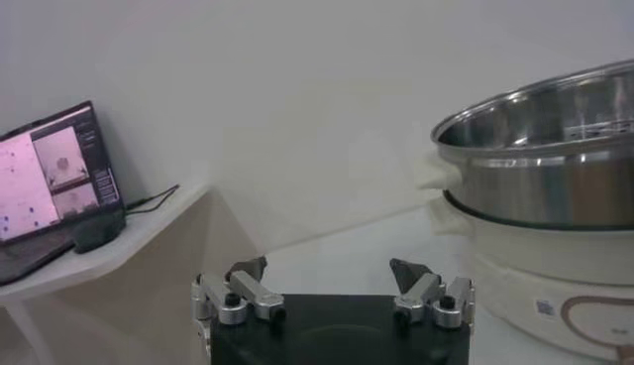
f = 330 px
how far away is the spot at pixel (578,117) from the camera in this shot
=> About 42.5 cm
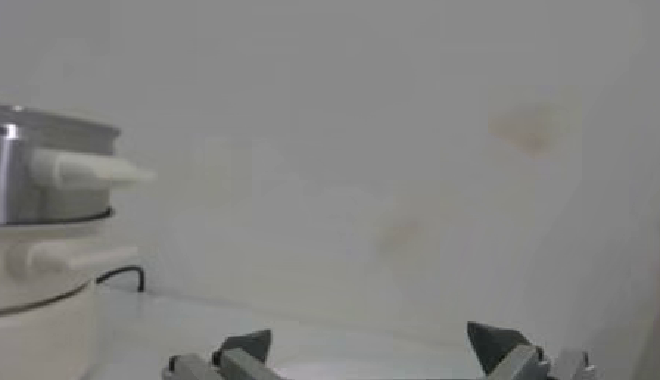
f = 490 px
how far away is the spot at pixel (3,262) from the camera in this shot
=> About 30.8 cm
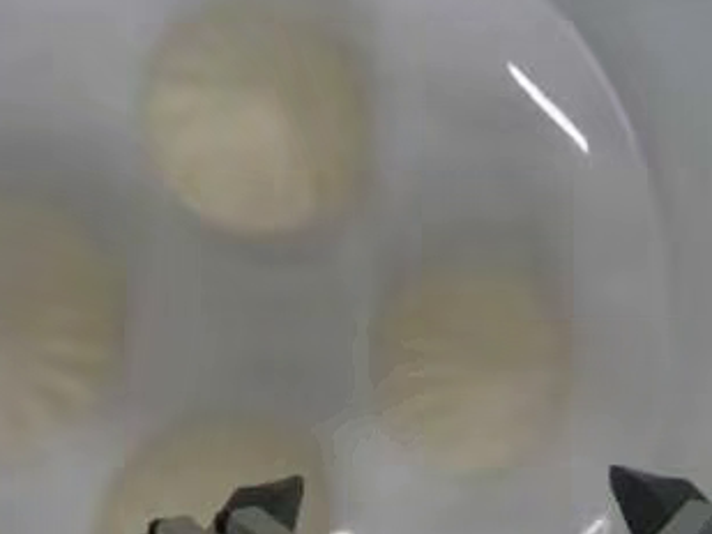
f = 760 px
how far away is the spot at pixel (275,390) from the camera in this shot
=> About 28.7 cm
